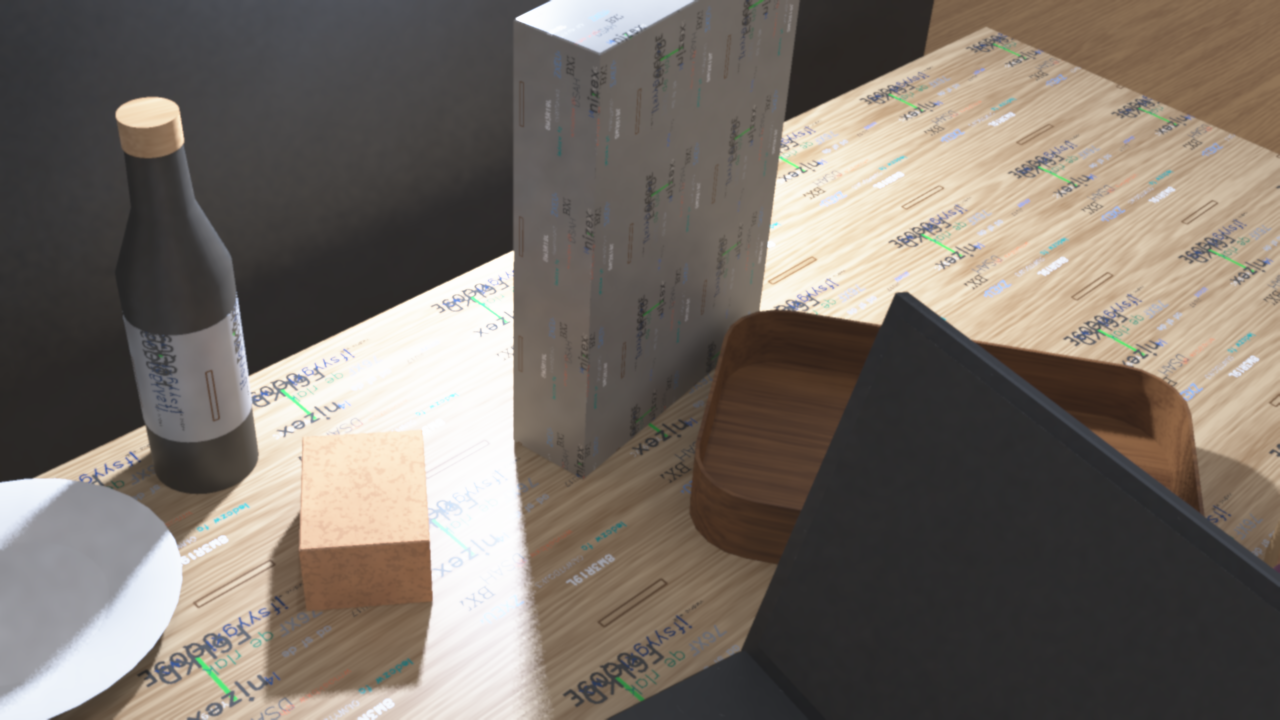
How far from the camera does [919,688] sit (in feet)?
2.249

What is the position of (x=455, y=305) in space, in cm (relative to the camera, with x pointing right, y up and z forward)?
(-12.5, 3.7, 101.5)

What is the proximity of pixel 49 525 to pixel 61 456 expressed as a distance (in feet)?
0.475

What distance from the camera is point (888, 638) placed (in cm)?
69.8

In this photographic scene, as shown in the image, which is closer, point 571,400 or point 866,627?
point 866,627

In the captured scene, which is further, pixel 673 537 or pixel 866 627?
pixel 673 537

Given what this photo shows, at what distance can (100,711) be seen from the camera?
74.0cm

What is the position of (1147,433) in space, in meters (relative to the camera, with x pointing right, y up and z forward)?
(0.319, -0.046, 0.943)

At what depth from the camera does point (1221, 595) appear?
56.6 centimetres

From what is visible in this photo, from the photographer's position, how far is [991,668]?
0.653 meters

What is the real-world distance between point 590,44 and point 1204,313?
0.549 meters

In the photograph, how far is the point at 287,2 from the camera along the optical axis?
91.3cm

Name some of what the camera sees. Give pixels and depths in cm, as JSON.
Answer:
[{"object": "bottle", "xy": [181, 313], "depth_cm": 78.3}]

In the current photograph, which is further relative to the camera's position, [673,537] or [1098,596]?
[673,537]

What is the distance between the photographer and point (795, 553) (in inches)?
29.23

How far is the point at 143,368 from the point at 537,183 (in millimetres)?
237

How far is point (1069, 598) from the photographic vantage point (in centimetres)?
61.9

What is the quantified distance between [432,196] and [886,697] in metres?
0.541
